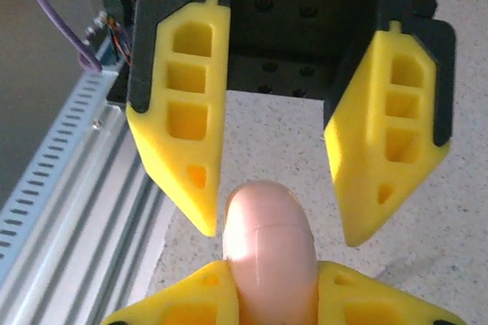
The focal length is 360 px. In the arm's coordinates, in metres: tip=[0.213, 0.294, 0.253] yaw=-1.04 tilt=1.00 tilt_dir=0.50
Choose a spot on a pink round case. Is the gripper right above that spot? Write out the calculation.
Pink round case: at (264, 246)
Going straight down, the gripper lands at: (278, 282)
Gap right in the picture ≈ -0.004 m
Gap up in the picture ≈ 0.003 m
Picture right, in the arm's axes = (cos(yaw), sin(yaw)) = (cos(-1.04), sin(-1.04)) = (0.506, -0.862)
Picture up, in the arm's axes = (-sin(yaw), cos(yaw)) = (0.862, 0.506)
Move = gap right × picture right + gap up × picture up = -0.004 × (0.506, -0.862) + 0.003 × (0.862, 0.506) = (0.001, 0.005) m
Goal = tip + move = (0.213, 0.294) + (0.001, 0.005) = (0.214, 0.299) m
Distance to move = √(0.001² + 0.005²) = 0.005 m
Lined up (within 0.02 m)? 0.005 < 0.02, so yes
